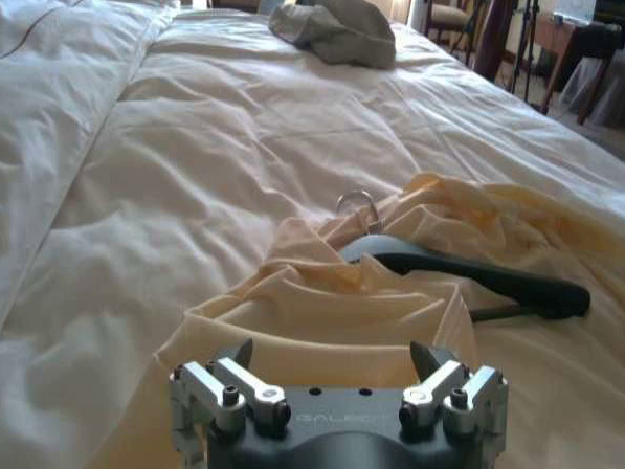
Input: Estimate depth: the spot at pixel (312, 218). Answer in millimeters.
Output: approx. 497 mm
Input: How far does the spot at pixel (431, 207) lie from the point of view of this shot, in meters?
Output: approx. 0.478 m
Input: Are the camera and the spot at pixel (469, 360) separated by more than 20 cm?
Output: yes
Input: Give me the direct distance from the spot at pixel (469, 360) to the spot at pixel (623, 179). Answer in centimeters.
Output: approx. 61.1 cm
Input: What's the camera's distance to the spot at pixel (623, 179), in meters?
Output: approx. 0.667 m
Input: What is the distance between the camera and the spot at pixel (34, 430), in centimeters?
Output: approx. 26.1 cm
